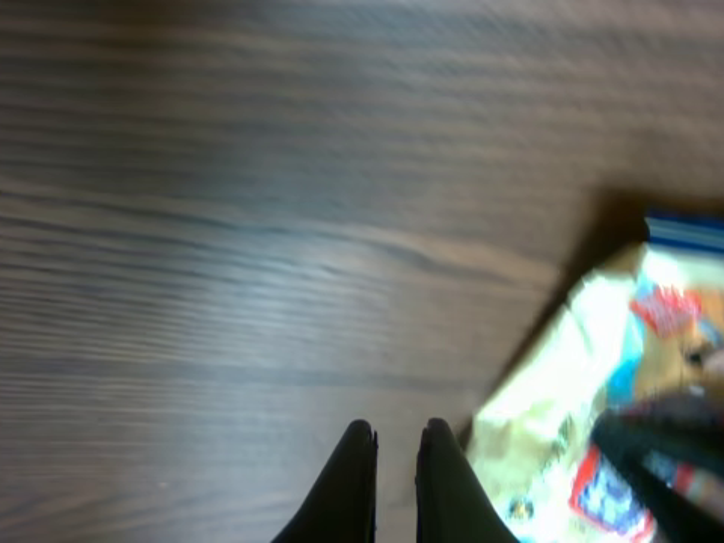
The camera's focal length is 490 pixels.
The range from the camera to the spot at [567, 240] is 19 cm.
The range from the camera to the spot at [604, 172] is 17 cm.
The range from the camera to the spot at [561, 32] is 14 cm.
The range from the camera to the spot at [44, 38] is 13 cm.
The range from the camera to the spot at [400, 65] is 14 cm.
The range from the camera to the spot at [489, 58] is 14 cm.
